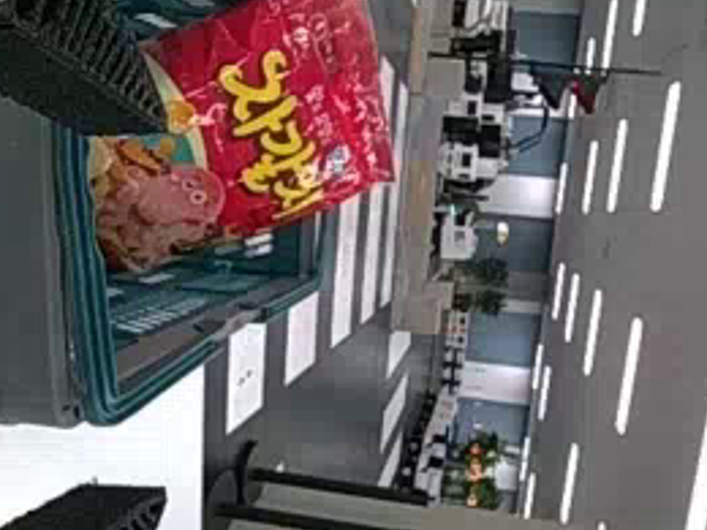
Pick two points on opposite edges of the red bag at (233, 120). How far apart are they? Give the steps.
Actual size ≈ 14.1 cm
Edges: (202, 24), (267, 226)
Apparent size = √((267 − 202)² + (226 − 24)²) = 212 px
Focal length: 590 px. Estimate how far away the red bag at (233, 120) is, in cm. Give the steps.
Depth = focal length × actual size ÷ apparent size = 590 × 14.1 ÷ 212 = 39.2 cm
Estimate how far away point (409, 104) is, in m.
6.280
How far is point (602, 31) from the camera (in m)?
10.384
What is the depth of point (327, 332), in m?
4.090
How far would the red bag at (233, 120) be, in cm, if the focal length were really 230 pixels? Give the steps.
Depth = focal length × actual size ÷ apparent size = 230 × 14.1 ÷ 212 = 15.3 cm
